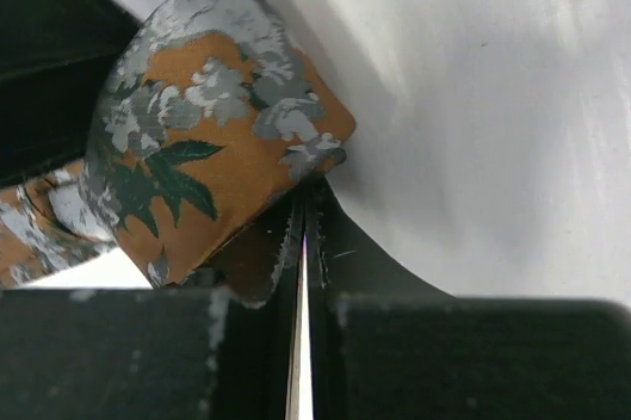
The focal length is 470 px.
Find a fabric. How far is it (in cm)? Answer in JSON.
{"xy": [216, 113], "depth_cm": 11.2}
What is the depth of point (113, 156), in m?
0.12
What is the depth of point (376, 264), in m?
0.08
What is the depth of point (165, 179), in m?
0.12
